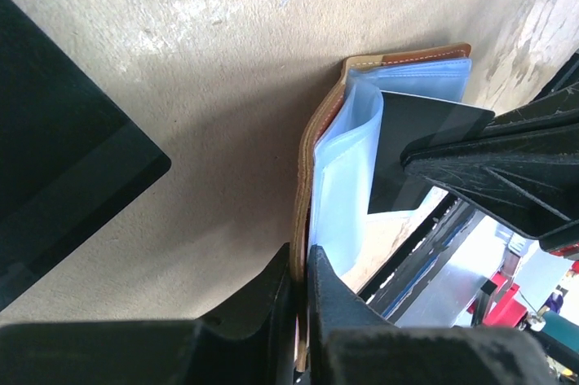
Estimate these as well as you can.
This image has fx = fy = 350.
How far in the gripper's pointing direction does the thin dark card located at (413, 144) lie beyond the fingertips? Report lengths in centimeters. No need to be exact.
approx. 5 cm
right of the claw: the thin dark card located at (413, 144)? Return a boolean.
true
